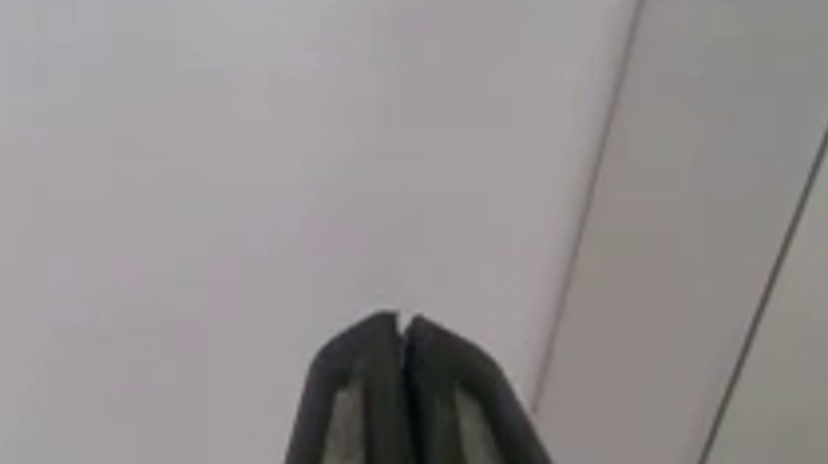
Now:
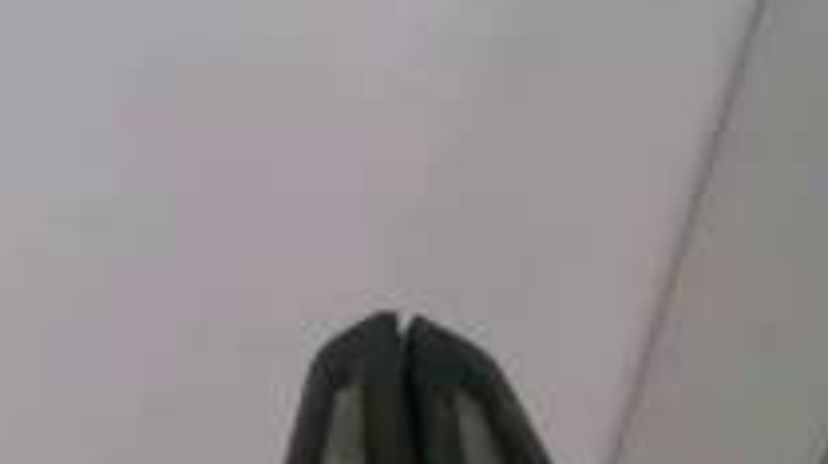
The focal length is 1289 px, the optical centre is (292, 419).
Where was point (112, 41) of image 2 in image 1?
out of view
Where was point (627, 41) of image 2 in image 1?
out of view
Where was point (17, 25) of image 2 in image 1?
out of view
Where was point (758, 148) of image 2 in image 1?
out of view
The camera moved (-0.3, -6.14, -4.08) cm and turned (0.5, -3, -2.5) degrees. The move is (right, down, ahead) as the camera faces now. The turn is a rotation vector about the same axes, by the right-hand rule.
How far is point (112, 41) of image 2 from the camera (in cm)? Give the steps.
Same point in image 1: out of view, so can't triangulate
Estimated depth ≈ 69.6 cm
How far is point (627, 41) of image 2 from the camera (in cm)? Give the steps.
Same point in image 1: out of view, so can't triangulate
Estimated depth ≈ 67.0 cm
